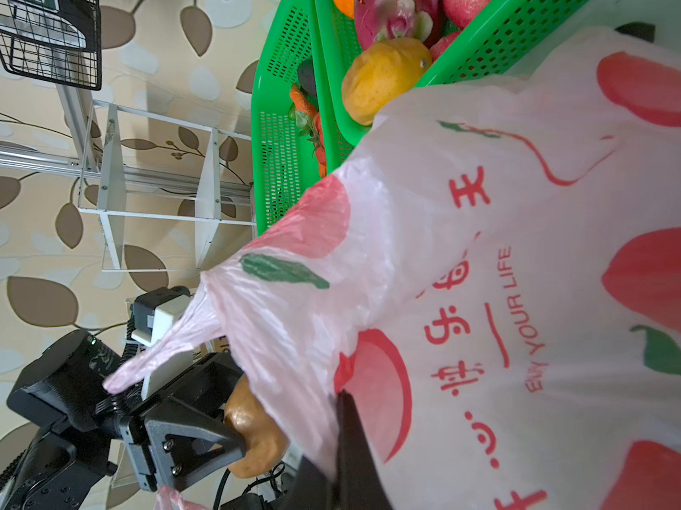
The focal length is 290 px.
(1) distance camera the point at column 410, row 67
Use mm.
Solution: Around 218 millimetres.
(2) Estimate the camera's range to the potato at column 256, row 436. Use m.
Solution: Around 0.218 metres.
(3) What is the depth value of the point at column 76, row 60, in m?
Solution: Around 0.352 metres.
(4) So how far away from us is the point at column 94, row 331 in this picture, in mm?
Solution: Around 680 millimetres.
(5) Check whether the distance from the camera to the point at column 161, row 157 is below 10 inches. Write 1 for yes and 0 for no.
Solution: 0
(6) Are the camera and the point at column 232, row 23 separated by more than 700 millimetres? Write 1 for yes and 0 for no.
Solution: 0
